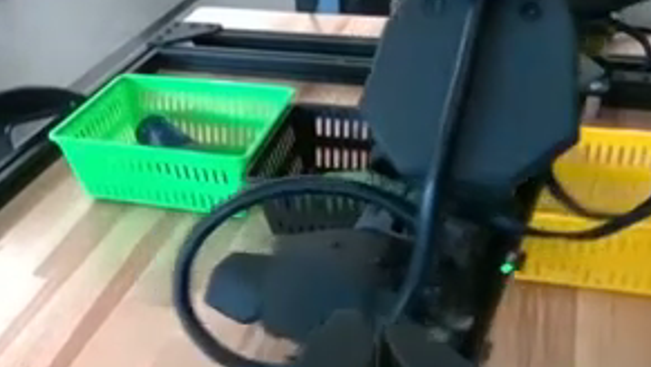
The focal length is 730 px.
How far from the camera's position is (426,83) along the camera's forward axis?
8.75 inches

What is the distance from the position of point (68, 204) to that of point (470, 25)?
1.333 feet

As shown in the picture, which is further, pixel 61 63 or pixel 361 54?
pixel 61 63

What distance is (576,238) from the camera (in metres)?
0.403

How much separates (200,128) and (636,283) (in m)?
0.347

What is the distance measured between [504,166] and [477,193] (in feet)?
0.040

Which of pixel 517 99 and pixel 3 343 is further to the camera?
pixel 3 343

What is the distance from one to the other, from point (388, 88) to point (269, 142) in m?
0.291

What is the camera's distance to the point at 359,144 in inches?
21.62

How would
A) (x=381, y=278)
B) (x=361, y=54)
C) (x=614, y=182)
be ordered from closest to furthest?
(x=381, y=278), (x=614, y=182), (x=361, y=54)

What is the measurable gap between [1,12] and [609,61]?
3746 millimetres

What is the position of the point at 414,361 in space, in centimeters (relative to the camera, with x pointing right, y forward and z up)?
(1.1, 8.6, -2.1)

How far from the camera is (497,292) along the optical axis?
28.5 centimetres

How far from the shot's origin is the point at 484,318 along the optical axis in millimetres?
279

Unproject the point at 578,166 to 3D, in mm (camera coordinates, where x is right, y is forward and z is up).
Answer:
(172, 502, 11)

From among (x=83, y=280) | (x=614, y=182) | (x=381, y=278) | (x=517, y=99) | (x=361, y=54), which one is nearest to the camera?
(x=517, y=99)

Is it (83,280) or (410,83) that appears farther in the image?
(83,280)

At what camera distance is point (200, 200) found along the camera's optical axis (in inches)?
20.17

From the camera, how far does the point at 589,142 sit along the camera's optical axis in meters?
0.496

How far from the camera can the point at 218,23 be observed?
2.735 ft

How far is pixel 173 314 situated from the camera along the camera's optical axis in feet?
1.426

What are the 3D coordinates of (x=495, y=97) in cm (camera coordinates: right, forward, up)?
(5.0, 21.8, 2.5)

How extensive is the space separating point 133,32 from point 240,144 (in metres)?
3.023
